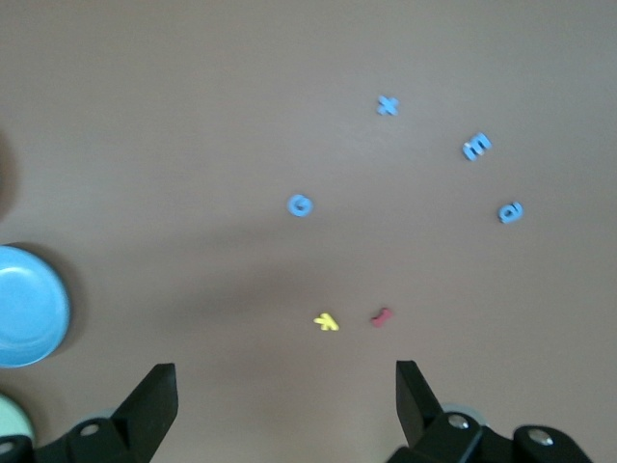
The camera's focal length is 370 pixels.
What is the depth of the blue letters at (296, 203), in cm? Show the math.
Physical size ~ 3.8 cm
Endpoints: (289, 200), (311, 211)
Size in the image = sqrt((311 - 289)**2 + (211 - 200)**2) = 25 px
Distance = focal length * physical size / size in the image = 370 * 3.8 / 25 = 56.2 cm
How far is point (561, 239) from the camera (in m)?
0.565
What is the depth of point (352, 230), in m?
0.571
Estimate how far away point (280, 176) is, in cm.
56.1
